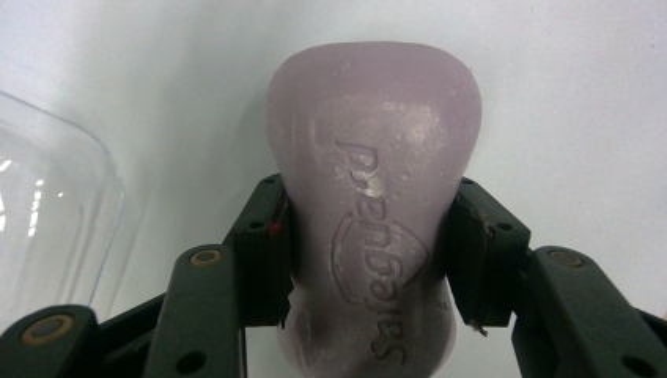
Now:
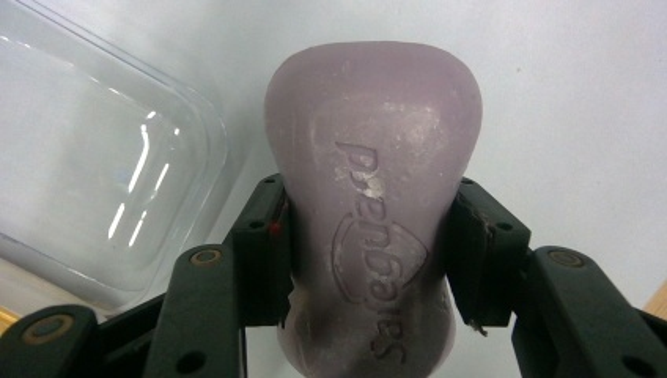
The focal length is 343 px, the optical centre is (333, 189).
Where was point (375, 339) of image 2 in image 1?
moved
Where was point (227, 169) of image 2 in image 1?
[131, 214]
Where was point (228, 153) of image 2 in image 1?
[129, 196]
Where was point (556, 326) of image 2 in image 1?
on the gripper
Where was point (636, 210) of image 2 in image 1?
[629, 231]
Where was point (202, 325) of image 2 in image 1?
on the gripper
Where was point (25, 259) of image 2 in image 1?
out of view
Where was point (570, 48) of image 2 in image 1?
[535, 38]
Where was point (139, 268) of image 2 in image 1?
hidden
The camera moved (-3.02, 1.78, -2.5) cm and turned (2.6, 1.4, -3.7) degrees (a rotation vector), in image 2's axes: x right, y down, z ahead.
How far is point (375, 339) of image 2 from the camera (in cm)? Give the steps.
In image 1: it moved, so can't triangulate
Depth by eye ≈ 8.3 cm
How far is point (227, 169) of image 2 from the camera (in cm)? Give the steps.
In image 1: (131, 214)
Lens distortion: small
With the camera's turn undone = (131, 214) rotated by (-2.6, -1.4, 3.7) degrees = (117, 217)
Shift in x = 117 - 227 = -110 px
Pixels from centre = 117 - 333 = -216 px
Depth = (focal length · move right - pixels from centre · move ahead) / shift = (343 · (-3.02) - (-216) · (-2.5)) / (-110) = (-1035.86 - 540) / (-110) = -1575.86 / (-110) = 14.3 cm
